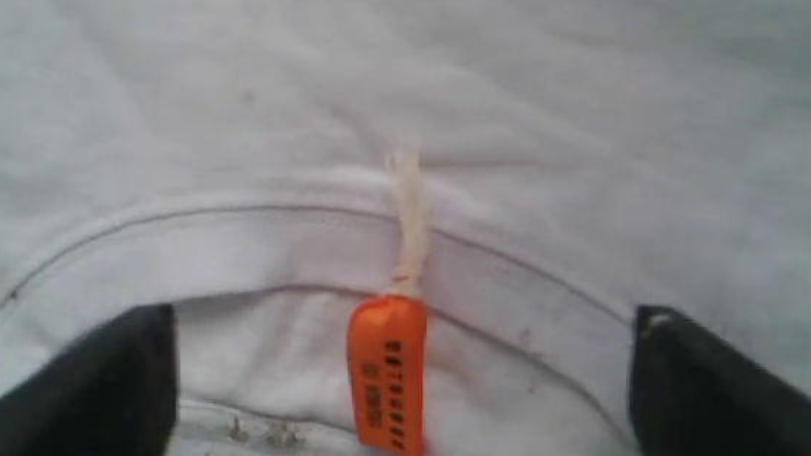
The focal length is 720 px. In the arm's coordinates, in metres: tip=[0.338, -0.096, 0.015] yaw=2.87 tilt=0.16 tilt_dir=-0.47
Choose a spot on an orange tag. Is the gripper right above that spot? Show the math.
Orange tag: at (386, 379)
Spot straight below the gripper: (415, 339)
Offset right in the picture ≈ -0.006 m
Offset up in the picture ≈ -0.010 m
Picture right, in the arm's axes = (cos(yaw), sin(yaw)) = (cos(2.87), sin(2.87)) = (-0.963, 0.268)
Picture up, in the arm's axes = (-sin(yaw), cos(yaw)) = (-0.268, -0.963)
Move = offset right × picture right + offset up × picture up = -0.006 × (-0.963, 0.268) + (-0.010) × (-0.268, -0.963) = (0.008, 0.008) m
Goal = tip + move = (0.338, -0.096) + (0.008, 0.008) = (0.346, -0.088) m
Distance to move = √(0.008² + 0.008²) = 0.011 m
Lined up (within 0.02 m)? 0.011 < 0.02, so yes
